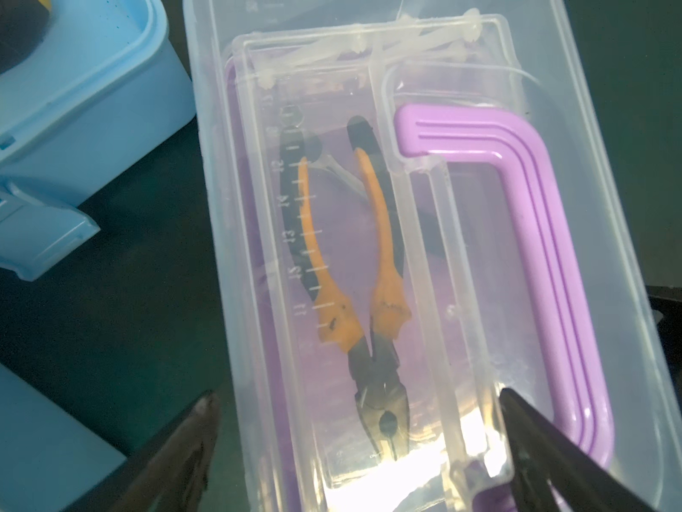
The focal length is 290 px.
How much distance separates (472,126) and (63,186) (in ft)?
0.727

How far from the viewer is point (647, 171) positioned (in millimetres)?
225

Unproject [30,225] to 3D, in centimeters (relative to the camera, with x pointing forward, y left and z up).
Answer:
(16.8, 17.2, 1.6)

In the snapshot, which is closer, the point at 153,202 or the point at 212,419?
the point at 212,419

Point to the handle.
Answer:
(548,248)

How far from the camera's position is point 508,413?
86 mm

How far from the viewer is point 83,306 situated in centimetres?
19.3

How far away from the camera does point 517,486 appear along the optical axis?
83 mm

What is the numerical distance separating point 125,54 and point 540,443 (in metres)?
0.218

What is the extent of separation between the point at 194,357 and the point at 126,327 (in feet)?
0.152

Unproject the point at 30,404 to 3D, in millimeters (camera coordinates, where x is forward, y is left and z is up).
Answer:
(172, 175, -78)

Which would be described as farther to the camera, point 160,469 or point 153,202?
point 153,202

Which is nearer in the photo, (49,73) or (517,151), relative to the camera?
(517,151)

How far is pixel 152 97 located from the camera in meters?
0.167

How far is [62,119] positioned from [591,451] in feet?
0.859

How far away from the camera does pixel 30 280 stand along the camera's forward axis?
0.192 metres

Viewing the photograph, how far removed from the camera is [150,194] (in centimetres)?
20.1

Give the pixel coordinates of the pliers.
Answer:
(375, 310)

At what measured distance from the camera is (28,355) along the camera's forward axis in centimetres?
18.9
